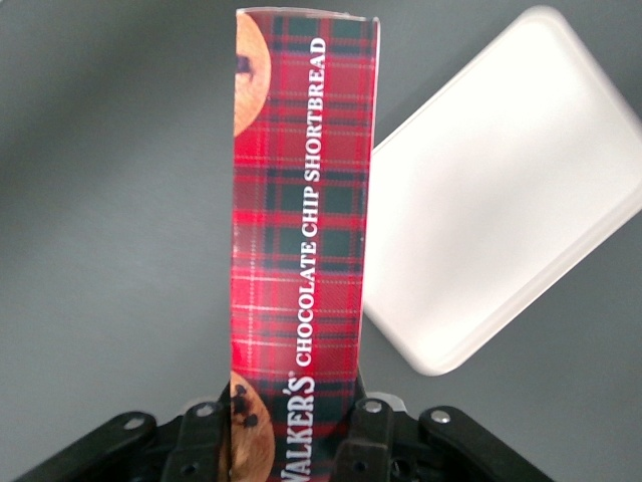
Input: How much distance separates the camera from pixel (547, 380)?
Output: I'd estimate 47 cm.
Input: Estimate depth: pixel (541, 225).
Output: 45 cm.
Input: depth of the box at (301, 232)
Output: 11 cm.
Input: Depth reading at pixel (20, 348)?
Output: Pixel (20, 348) sits about 44 cm away.
